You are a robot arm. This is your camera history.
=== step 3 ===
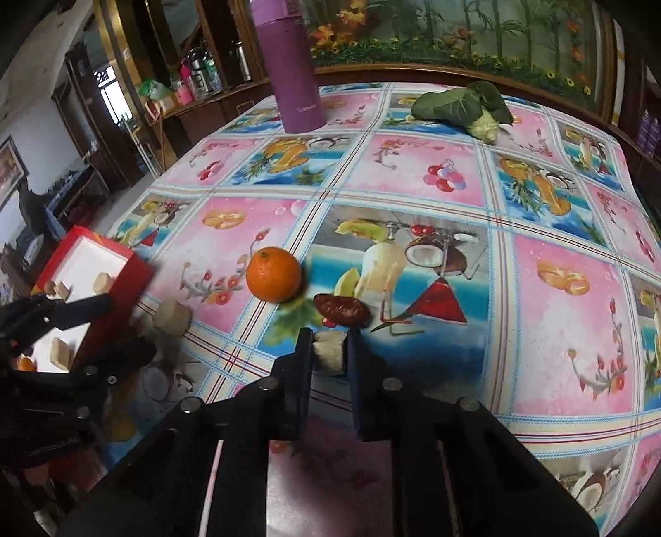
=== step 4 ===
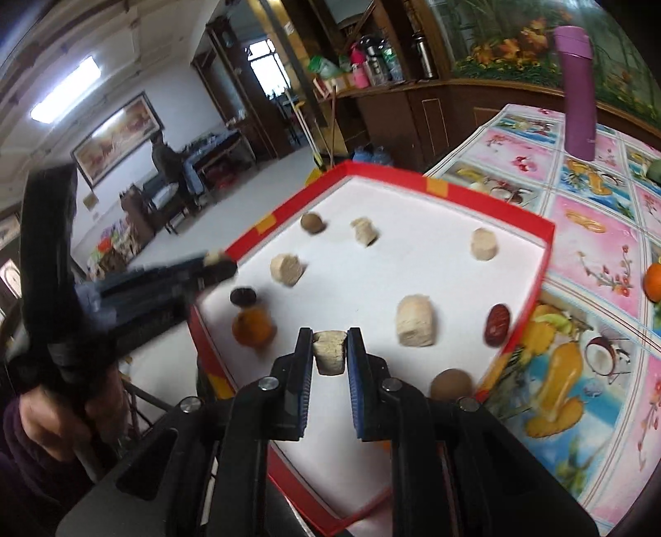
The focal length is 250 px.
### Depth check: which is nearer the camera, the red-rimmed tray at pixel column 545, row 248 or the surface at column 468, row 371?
The surface at column 468, row 371

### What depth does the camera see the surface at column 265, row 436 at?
Approximately 5.7 centimeters

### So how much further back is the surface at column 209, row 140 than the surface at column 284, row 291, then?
Approximately 306.1 centimeters

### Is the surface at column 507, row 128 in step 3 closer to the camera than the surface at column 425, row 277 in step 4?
No

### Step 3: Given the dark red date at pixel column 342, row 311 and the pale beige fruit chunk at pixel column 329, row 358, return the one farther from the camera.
The dark red date

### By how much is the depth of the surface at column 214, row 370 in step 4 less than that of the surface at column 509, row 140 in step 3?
7.1 centimeters

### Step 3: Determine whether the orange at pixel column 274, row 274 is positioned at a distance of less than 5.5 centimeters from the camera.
No

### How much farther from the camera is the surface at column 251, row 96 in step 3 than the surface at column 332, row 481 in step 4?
100.0 centimeters

